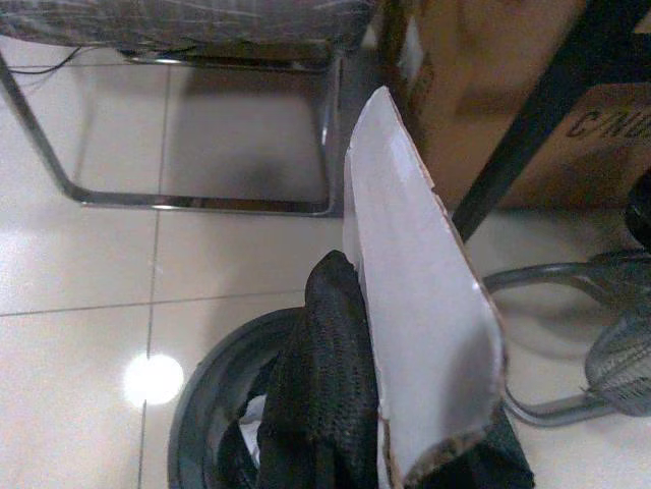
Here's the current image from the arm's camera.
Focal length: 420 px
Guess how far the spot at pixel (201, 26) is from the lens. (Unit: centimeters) About 42.0 cm.
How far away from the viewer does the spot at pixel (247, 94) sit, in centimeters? About 90.2 cm.
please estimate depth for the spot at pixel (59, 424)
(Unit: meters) About 0.607 m.
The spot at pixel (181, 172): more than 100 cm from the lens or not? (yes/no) No.
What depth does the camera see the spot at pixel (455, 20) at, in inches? About 20.5 in.
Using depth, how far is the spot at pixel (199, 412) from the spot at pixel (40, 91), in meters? About 0.841 m.
